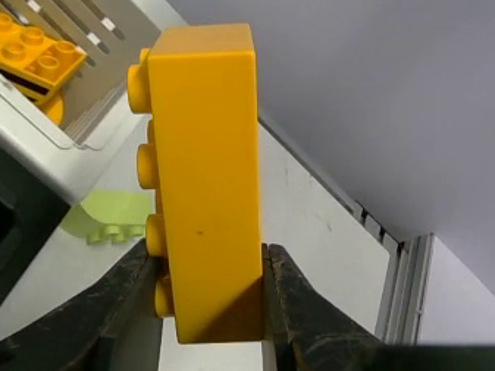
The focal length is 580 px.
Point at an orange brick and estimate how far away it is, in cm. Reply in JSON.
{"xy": [204, 178], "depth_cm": 11.0}
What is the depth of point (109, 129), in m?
0.211
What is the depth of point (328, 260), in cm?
48.2
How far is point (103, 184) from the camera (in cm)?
35.6
